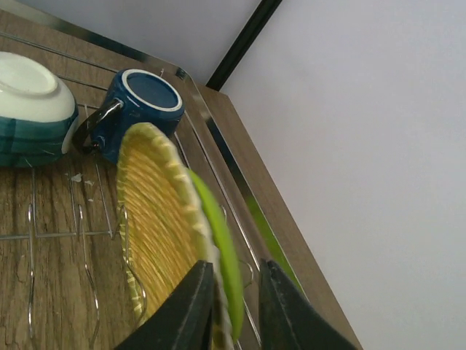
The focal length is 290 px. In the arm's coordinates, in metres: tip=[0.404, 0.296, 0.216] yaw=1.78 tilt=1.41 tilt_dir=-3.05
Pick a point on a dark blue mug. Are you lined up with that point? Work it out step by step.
Dark blue mug: at (140, 96)
Spot straight below the gripper: below the picture
Error right in the picture ≈ -0.066 m
Error up in the picture ≈ 0.229 m
Picture right, in the arm's axes = (cos(yaw), sin(yaw)) = (cos(1.78), sin(1.78)) = (-0.208, 0.978)
Picture up, in the arm's axes = (-sin(yaw), cos(yaw)) = (-0.978, -0.208)
Move = error right · picture right + error up · picture up = -0.066 · (-0.208, 0.978) + 0.229 · (-0.978, -0.208) = (-0.210, -0.112) m
Target = tip + move = (0.404, 0.296) + (-0.210, -0.112) = (0.194, 0.184) m
Length of the move = √((-0.210)² + (-0.112)²) = 0.238 m
Lined up (within 0.02 m)? 0.238 ≥ 0.02, so no
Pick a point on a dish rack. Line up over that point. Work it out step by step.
Dish rack: at (78, 230)
Spot straight below the gripper: below the picture
Error right in the picture ≈ -0.052 m
Error up in the picture ≈ 0.135 m
Picture right, in the arm's axes = (cos(yaw), sin(yaw)) = (cos(1.78), sin(1.78)) = (-0.208, 0.978)
Picture up, in the arm's axes = (-sin(yaw), cos(yaw)) = (-0.978, -0.208)
Move = error right · picture right + error up · picture up = -0.052 · (-0.208, 0.978) + 0.135 · (-0.978, -0.208) = (-0.121, -0.079) m
Target = tip + move = (0.404, 0.296) + (-0.121, -0.079) = (0.283, 0.217) m
Length of the move = √((-0.121)² + (-0.079)²) = 0.145 m
Lined up before the move (within 0.02 m)? 0.145 ≥ 0.02, so no
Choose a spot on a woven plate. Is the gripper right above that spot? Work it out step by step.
Woven plate: at (169, 230)
Spot straight below the gripper: below the picture
Error right in the picture ≈ -0.002 m
Error up in the picture ≈ 0.073 m
Picture right, in the arm's axes = (cos(yaw), sin(yaw)) = (cos(1.78), sin(1.78)) = (-0.208, 0.978)
Picture up, in the arm's axes = (-sin(yaw), cos(yaw)) = (-0.978, -0.208)
Move = error right · picture right + error up · picture up = -0.002 · (-0.208, 0.978) + 0.073 · (-0.978, -0.208) = (-0.071, -0.017) m
Target = tip + move = (0.404, 0.296) + (-0.071, -0.017) = (0.333, 0.279) m
Length of the move = √((-0.071)² + (-0.017)²) = 0.073 m
Lined up (within 0.02 m)? 0.073 ≥ 0.02, so no
